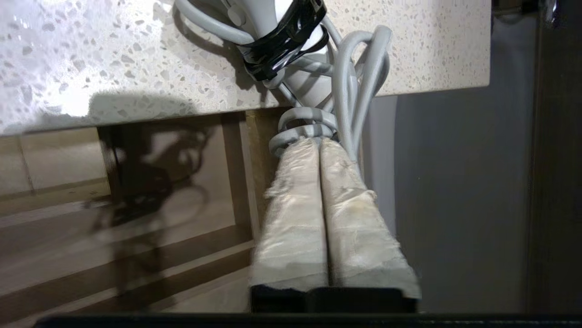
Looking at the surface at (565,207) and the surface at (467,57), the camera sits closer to the surface at (467,57).
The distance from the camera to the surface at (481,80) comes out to 12.3 inches.
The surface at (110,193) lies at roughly 21.7 inches from the camera.
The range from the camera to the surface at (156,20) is 5.7 inches.
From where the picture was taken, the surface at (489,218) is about 36.9 inches away.
